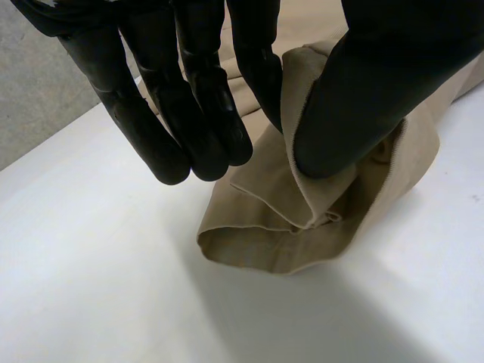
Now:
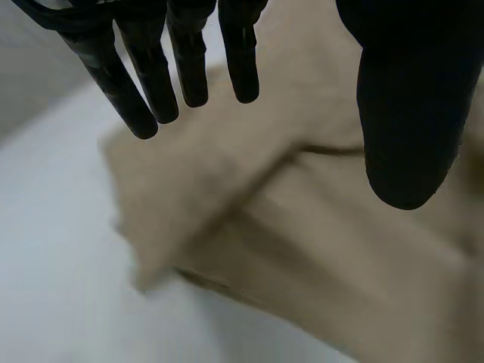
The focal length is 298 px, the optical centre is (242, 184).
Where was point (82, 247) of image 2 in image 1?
[138, 249]
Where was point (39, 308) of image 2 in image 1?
[79, 328]
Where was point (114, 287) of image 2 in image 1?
[181, 317]
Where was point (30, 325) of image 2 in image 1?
[65, 352]
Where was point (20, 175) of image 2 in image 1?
[77, 156]
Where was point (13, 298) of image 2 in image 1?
[51, 306]
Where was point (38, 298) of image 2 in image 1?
[79, 312]
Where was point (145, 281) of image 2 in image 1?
[229, 315]
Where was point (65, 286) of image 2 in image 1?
[114, 302]
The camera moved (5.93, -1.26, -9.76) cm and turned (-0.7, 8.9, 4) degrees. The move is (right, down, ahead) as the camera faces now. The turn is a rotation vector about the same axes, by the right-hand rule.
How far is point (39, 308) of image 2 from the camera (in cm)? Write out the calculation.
Same point in image 1: (79, 328)
Lens distortion: small
With the camera's turn undone = (79, 328) rotated by (0.7, -8.9, -4) degrees = (26, 352)
Shift in y = 352 - 308 = 44 px
Pixels from centre = 352 - 184 = 168 px
Depth = (focal length × move down - pixels from centre × move ahead) / shift = (298 × (-1.26) - 168 × (-9.76)) / 44 = (-375.48 - (-1639.68)) / 44 = 1264.2 / 44 = 28.7 cm
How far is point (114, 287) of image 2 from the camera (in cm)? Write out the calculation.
Same point in image 1: (181, 317)
Lens distortion: small
With the camera's turn undone = (181, 317) rotated by (0.7, -8.9, -4) degrees = (141, 324)
Shift in y = 324 - 287 = 37 px
Pixels from centre = 324 - 184 = 140 px
Depth = (focal length × move down - pixels from centre × move ahead) / shift = (298 × (-1.26) - 140 × (-9.76)) / 37 = (-375.48 - (-1366.4)) / 37 = 990.92 / 37 = 26.8 cm
